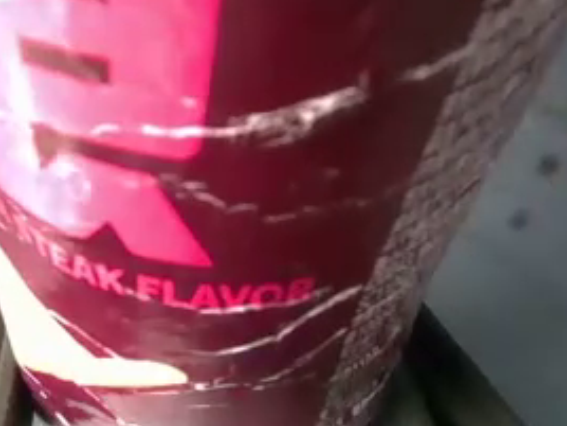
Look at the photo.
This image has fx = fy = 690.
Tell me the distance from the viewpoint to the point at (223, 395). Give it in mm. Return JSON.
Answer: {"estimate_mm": 74}
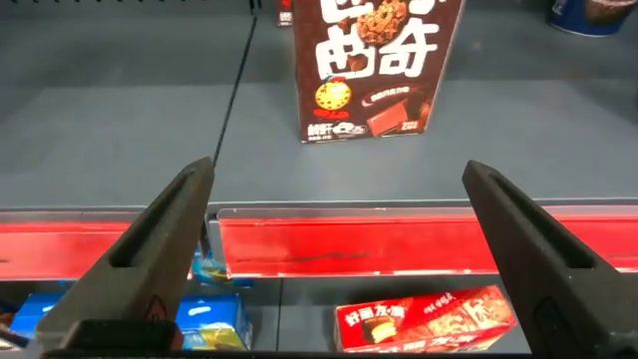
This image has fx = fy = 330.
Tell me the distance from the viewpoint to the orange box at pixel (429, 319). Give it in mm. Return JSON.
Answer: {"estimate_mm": 437}
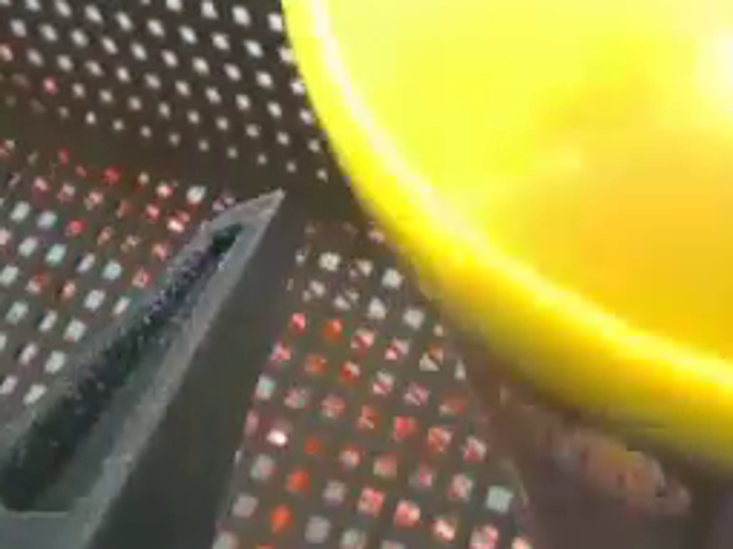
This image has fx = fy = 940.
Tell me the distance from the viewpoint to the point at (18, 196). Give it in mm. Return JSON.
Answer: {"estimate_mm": 350}
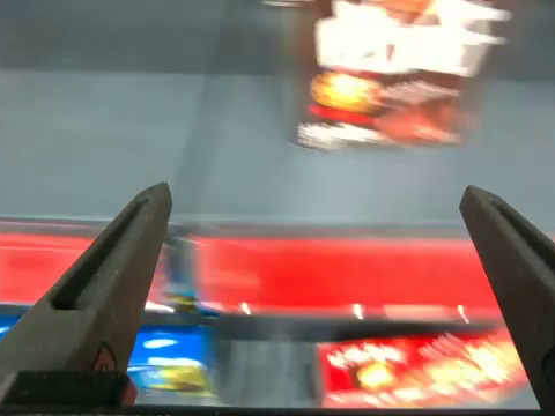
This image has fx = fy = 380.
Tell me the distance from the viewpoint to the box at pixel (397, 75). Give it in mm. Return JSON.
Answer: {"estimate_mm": 189}
